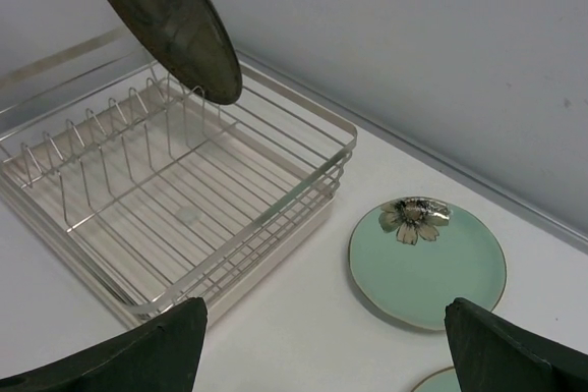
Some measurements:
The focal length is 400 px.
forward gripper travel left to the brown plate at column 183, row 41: 39 cm
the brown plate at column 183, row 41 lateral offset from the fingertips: Left 16 cm
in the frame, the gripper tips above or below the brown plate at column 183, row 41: Below
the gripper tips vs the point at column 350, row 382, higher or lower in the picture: Higher
